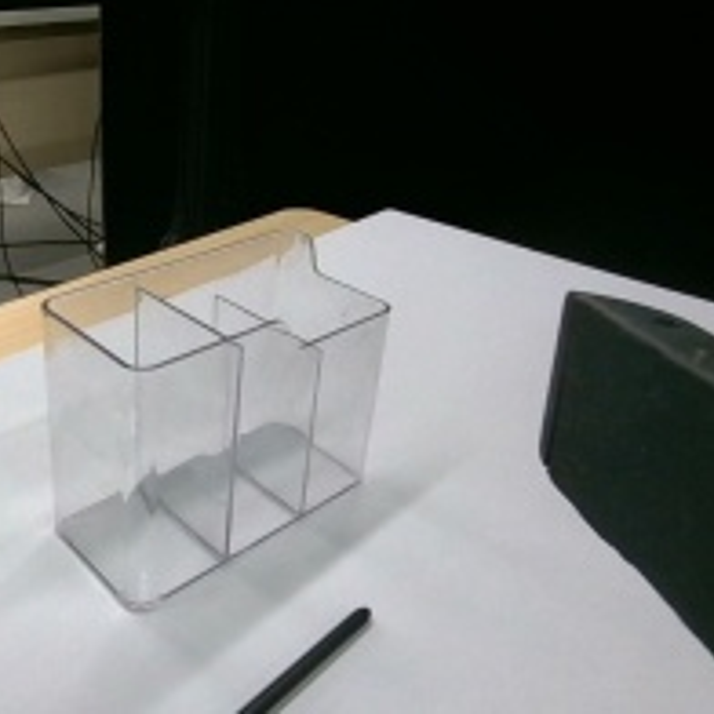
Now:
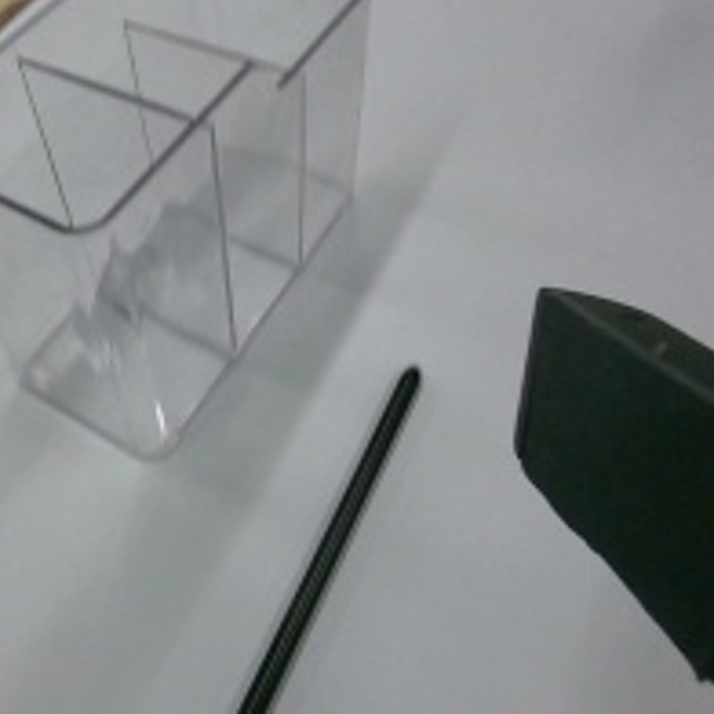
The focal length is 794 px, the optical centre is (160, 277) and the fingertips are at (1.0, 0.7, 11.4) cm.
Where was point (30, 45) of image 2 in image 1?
[147, 281]
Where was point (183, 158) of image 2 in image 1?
[216, 357]
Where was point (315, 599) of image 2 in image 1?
out of view
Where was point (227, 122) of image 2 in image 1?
[254, 352]
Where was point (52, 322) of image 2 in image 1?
[97, 496]
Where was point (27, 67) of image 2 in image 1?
[141, 292]
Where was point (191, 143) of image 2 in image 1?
[222, 349]
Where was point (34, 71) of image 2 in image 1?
[145, 295]
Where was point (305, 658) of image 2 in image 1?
out of view
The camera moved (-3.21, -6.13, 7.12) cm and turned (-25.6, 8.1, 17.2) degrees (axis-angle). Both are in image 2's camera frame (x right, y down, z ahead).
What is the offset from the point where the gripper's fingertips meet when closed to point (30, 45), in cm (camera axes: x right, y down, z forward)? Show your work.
Match in image 1: (147, 281)
Lens distortion: small
With the camera's turn undone = (147, 281) rotated by (25.6, -8.1, -17.2) degrees = (-30, -73)
Parallax in y = -73 - 45 = -118 px
Pixels from centre = -73 - 277 = -350 px
Depth = (focal length * move down - pixels from centre * move ahead) / parallax = (794 * (-6.13) - (-350) * 7.12) / (-118) = (-4867.22 - (-2492)) / (-118) = -2375.22 / (-118) = 20.1 cm
Right of the camera = (x - centre x) * depth / focal length = (30 - 160) * 20.1 / 794 = -3.3 cm
Down from the camera = (y - centre y) * depth / focal length = (45 - 277) * 20.1 / 794 = -5.9 cm
Offset = (right, down, depth) - fingertips = (-3.3, -5.9, 20.1) - (1.0, 0.7, 11.4) = (-4.3, -6.6, 8.7) cm
Between the fingers? no
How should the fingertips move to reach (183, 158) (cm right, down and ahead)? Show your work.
Match in image 1: (216, 357)
Lens distortion: small
With the camera's turn undone = (216, 357) rotated by (25.6, -8.1, -17.2) degrees = (70, -9)
Parallax in y = -9 - 158 = -167 px
Pixels from centre = -9 - 277 = -286 px
Depth = (focal length * move down - pixels from centre * move ahead) / parallax = (794 * (-6.13) - (-286) * 7.12) / (-167) = (-4867.22 - (-2036.32)) / (-167) = -2830.9 / (-167) = 17.0 cm
Right of the camera = (x - centre x) * depth / focal length = (183 - 160) * 17.0 / 794 = 0.5 cm
Down from the camera = (y - centre y) * depth / focal length = (158 - 277) * 17.0 / 794 = -2.5 cm
Offset = (right, down, depth) - fingertips = (0.5, -2.5, 17.0) - (1.0, 0.7, 11.4) = (-0.5, -3.2, 5.6) cm
Between the fingers? no
